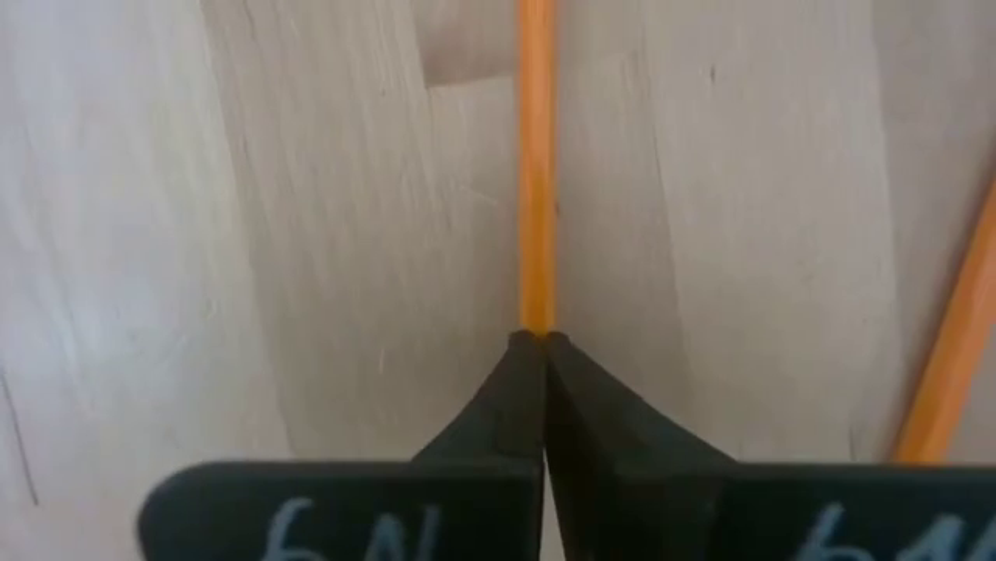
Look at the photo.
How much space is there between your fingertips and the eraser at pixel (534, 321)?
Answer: Distance is 1 centimetre.
